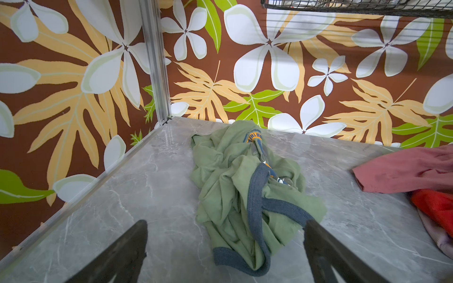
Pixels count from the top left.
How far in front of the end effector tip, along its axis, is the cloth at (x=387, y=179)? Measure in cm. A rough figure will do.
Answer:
18 cm
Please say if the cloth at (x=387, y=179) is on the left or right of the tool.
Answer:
right
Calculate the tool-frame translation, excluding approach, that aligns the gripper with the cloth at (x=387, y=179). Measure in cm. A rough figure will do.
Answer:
32 cm right / 11 cm down
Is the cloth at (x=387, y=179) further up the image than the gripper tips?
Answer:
yes
